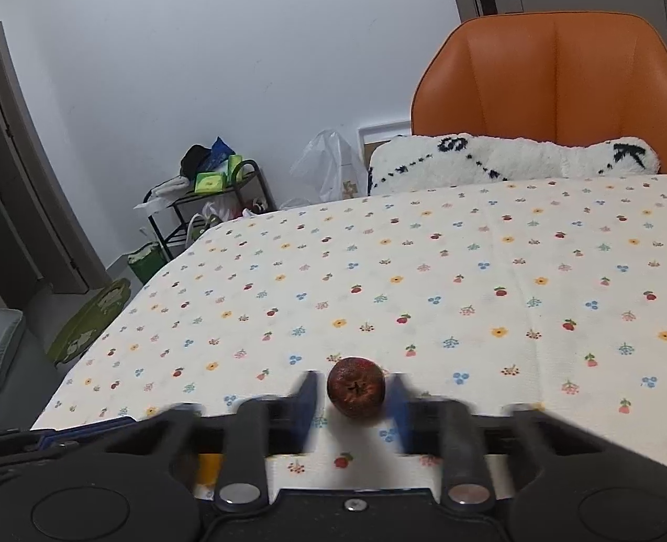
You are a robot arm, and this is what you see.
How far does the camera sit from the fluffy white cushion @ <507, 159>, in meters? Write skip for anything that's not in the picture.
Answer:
0.503
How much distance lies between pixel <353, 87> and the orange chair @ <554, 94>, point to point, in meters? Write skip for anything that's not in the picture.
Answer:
1.045
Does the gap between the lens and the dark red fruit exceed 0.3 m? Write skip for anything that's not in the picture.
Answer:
no
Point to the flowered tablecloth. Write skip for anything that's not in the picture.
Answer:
<527, 298>
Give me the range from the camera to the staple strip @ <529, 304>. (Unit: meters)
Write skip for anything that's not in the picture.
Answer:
skip
